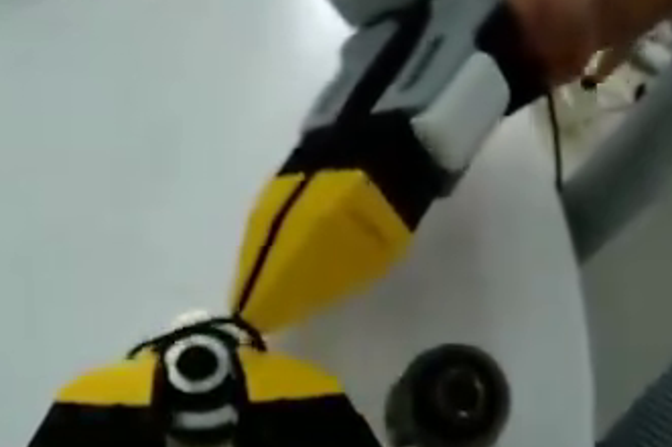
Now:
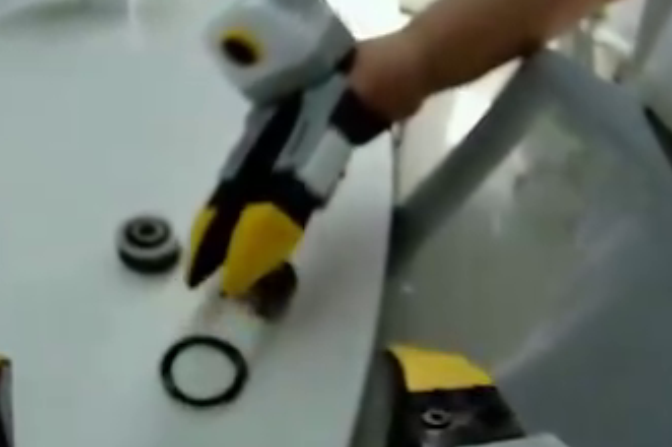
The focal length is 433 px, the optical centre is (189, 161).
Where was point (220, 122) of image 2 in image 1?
[280, 80]
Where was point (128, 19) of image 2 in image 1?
out of view
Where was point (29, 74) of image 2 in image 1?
out of view
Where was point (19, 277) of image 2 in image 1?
out of view
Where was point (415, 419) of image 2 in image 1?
on the gripper
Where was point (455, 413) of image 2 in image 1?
on the gripper
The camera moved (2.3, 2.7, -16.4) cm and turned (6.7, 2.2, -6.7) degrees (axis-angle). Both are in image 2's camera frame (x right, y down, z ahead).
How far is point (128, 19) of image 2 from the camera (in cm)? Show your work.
Same point in image 1: out of view, so can't triangulate
Estimated depth ≈ 81.9 cm
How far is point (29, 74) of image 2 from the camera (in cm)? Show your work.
Same point in image 1: out of view, so can't triangulate
Estimated depth ≈ 57.1 cm
